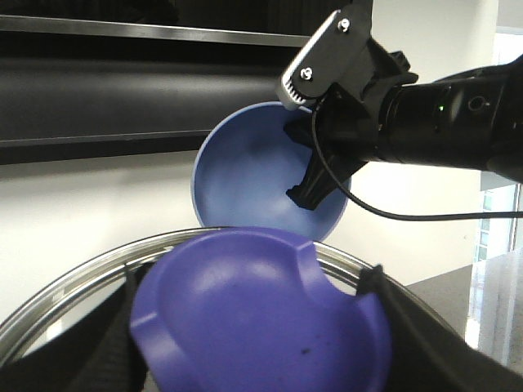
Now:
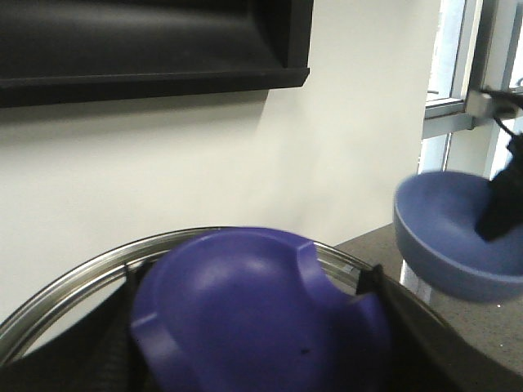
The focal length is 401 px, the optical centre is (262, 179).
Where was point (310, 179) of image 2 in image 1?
[367, 223]
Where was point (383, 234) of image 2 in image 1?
[445, 280]
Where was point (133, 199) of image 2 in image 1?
hidden
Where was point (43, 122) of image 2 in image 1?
[147, 170]
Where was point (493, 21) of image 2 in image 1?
out of view
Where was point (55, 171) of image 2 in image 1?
[153, 209]
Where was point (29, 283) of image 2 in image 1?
hidden
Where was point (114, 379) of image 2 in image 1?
on the gripper
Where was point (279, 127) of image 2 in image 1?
hidden
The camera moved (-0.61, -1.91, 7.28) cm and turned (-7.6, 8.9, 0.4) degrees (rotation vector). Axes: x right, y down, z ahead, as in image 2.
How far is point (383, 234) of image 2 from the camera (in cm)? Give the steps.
Same point in image 1: (445, 280)
Lens distortion: small
With the camera's turn undone = (445, 280) rotated by (7.6, -8.9, -0.4) degrees = (371, 220)
Shift in y = 220 − 234 = -14 px
Pixels from centre = 220 − 179 = 41 px
Depth = (focal length × move down − pixels from centre × move ahead) ÷ shift = (401 × (-1.91) − 41 × 7.28) ÷ (-14) = (-765.91 − 298.48) ÷ (-14) = -1064.39 ÷ (-14) = 76.0 cm
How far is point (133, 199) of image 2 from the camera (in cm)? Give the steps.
Same point in image 1: hidden, so can't triangulate
Depth by eye ≈ 47.0 cm
